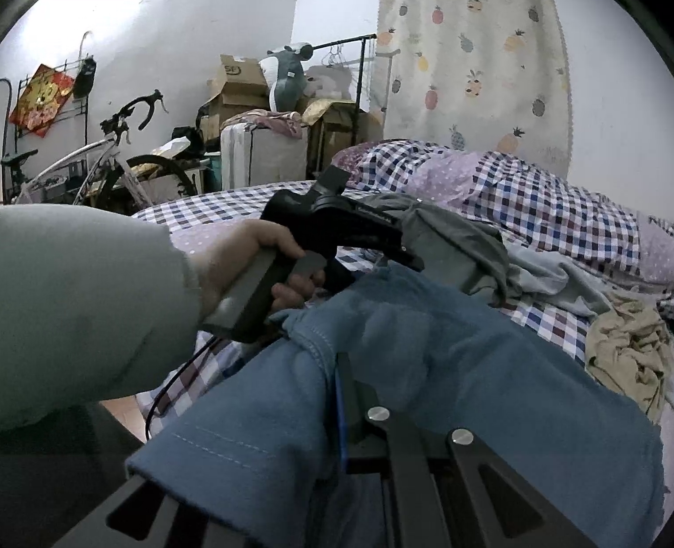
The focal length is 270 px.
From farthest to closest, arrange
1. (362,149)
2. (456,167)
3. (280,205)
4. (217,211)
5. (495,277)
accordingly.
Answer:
(362,149)
(456,167)
(217,211)
(495,277)
(280,205)

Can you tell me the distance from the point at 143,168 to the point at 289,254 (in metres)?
1.420

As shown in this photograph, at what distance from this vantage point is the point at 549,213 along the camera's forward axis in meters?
0.633

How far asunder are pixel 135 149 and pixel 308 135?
1.151 meters

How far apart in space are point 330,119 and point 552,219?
1.233 m

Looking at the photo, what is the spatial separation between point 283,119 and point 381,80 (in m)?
0.700

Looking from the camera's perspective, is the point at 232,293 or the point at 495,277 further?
the point at 495,277

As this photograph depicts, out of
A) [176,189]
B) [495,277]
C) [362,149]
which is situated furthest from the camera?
[176,189]

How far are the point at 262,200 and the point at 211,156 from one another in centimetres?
101.5

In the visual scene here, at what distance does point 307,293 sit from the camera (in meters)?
0.232

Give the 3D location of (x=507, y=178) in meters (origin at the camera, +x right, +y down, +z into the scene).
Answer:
(0.564, -0.323, 0.733)

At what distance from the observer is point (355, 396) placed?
0.094 metres

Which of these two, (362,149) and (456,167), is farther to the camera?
(362,149)

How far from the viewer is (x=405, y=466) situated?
0.185 ft

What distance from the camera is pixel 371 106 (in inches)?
57.94

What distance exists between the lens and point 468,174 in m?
0.782

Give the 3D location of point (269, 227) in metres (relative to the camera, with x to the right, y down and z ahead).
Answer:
(-0.054, -0.039, 0.216)

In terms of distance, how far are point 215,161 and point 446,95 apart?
4.489 ft

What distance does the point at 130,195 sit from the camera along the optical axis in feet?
3.482

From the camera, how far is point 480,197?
30.00 inches

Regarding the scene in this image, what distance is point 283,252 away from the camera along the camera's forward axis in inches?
8.89

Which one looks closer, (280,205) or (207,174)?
(280,205)

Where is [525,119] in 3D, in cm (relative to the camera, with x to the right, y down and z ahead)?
(90.0, -74.7, 90.6)
